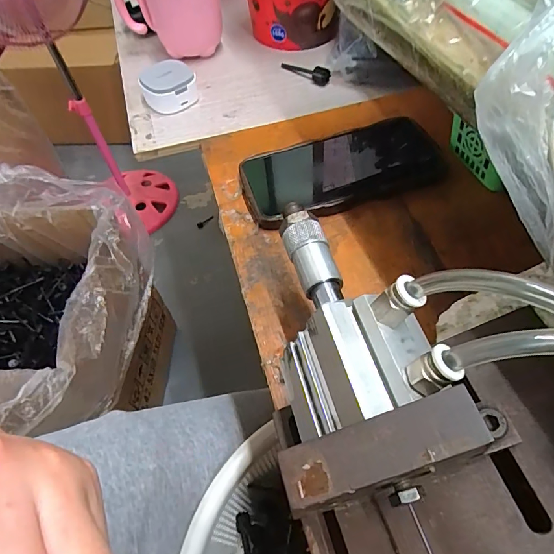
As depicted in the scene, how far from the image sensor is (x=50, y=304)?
791mm

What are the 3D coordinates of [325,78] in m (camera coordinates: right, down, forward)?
(0.053, -0.214, 0.434)

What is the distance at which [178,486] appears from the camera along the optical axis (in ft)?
1.222

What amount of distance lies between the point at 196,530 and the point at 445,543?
267 millimetres

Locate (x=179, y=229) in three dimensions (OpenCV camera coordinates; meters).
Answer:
(-0.311, -0.150, 1.286)

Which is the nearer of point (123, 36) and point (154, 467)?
point (154, 467)

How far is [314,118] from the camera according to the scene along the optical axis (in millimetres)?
399

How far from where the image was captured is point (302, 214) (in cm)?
23.2

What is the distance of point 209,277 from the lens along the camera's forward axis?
1145mm

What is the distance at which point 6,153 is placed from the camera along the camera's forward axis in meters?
1.019

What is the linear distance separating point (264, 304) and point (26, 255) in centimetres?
70.9

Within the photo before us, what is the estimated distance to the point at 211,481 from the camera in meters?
0.391

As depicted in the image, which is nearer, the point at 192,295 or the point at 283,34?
the point at 283,34

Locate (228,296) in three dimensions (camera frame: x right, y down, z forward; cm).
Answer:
(-13.9, 5.7, 116.0)

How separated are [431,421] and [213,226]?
3.844 ft

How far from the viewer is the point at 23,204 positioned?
0.749 metres

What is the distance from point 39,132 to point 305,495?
4.129 ft

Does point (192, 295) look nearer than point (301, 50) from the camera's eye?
No

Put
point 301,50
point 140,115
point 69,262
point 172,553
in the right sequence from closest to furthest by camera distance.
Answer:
point 172,553 < point 140,115 < point 301,50 < point 69,262

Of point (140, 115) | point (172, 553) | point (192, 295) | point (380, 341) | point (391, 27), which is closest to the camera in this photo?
point (380, 341)

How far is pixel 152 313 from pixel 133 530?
0.615 metres

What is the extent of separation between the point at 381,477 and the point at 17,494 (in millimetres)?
106

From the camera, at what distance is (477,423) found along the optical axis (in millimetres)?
129
